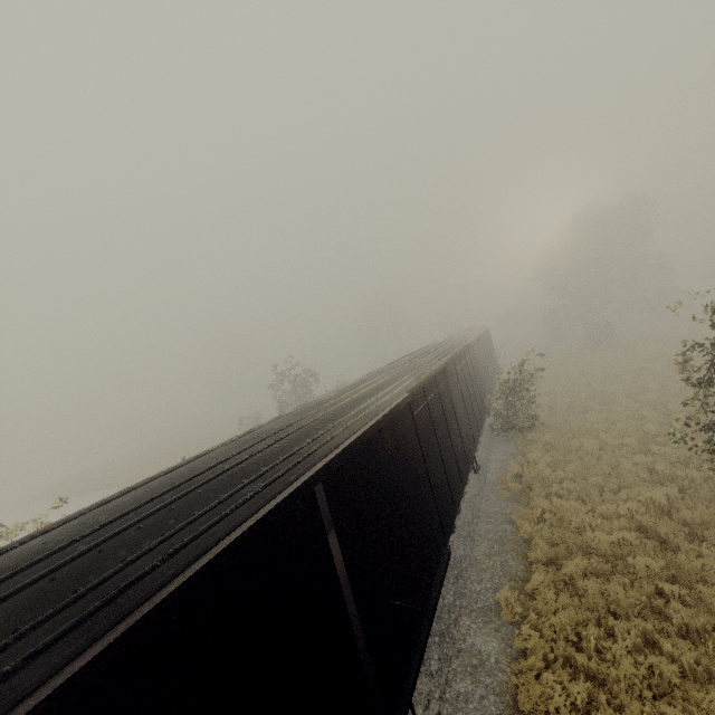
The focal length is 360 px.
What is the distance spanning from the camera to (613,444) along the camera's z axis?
14.1m

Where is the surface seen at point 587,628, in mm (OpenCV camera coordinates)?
(4445, 5245, 6922)

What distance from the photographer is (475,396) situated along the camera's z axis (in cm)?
1563

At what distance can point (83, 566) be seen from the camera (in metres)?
2.77

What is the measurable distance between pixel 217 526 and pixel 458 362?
12.2 metres

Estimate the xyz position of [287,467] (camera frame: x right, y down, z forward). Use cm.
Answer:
(-83, 130, 423)

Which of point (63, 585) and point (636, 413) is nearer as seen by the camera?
point (63, 585)

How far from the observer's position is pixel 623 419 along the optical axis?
53.4 ft

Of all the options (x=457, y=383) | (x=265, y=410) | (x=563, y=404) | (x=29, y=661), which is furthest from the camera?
(x=265, y=410)

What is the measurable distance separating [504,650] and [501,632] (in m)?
0.37

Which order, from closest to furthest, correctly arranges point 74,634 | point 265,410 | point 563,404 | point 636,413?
1. point 74,634
2. point 636,413
3. point 563,404
4. point 265,410

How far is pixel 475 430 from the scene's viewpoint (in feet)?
46.0

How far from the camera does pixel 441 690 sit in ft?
20.4

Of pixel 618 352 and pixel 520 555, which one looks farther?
pixel 618 352

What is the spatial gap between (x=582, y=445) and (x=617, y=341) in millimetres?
26201

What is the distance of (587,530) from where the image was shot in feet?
31.5

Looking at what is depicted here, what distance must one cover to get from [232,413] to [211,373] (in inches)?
399

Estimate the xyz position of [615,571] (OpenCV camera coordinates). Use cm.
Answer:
(604, 502, 839)

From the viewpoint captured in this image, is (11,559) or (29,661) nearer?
(29,661)
